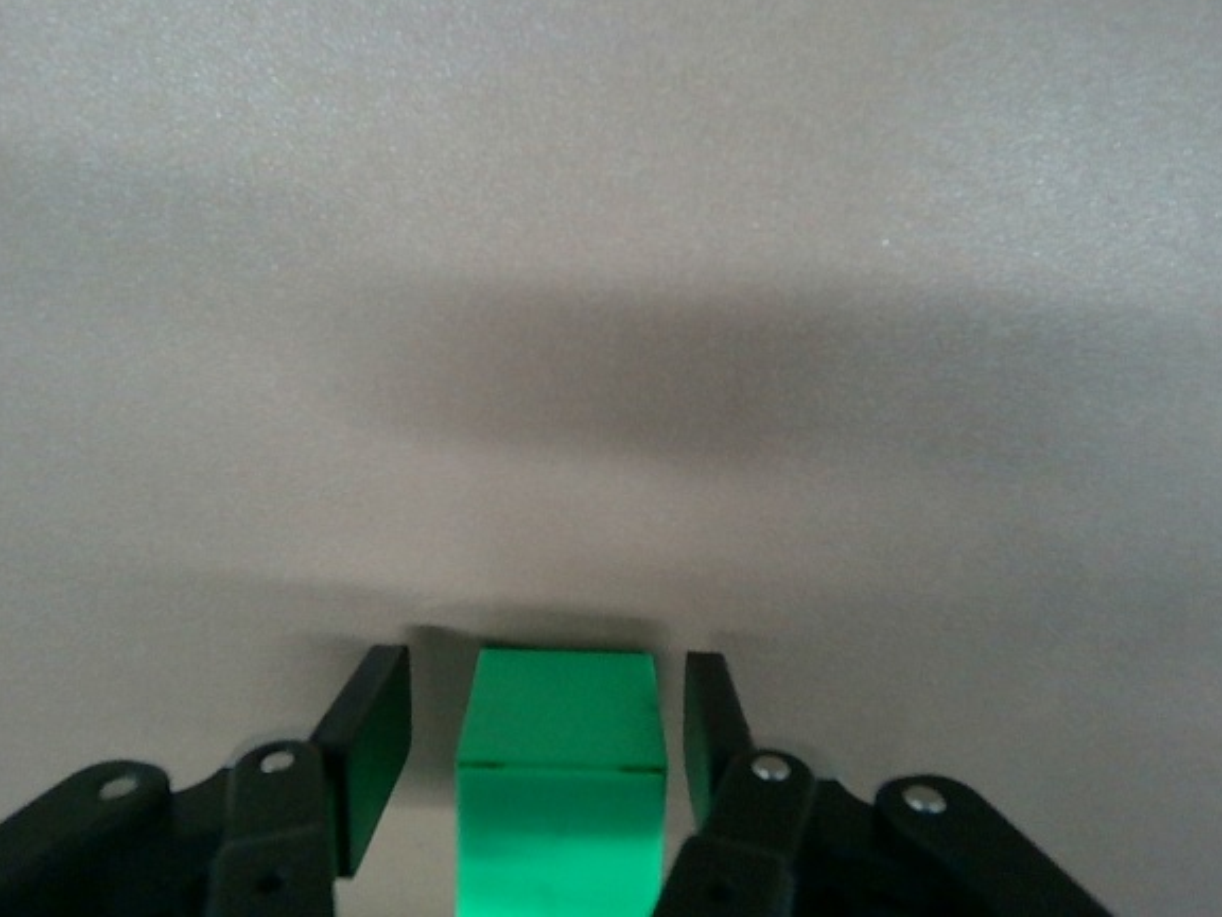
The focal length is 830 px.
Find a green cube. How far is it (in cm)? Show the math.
Location: (563, 746)
Opposite edges: (459, 783), (665, 783)
Size in the image = 665 − 459 = 206 px
True size ≈ 3.2 cm
Depth = focal length × true size ÷ size in the image = 830 × 3.2 ÷ 206 = 12.9 cm
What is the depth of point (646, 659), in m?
0.157
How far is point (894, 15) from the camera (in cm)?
13.1
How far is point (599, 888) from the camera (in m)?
0.131
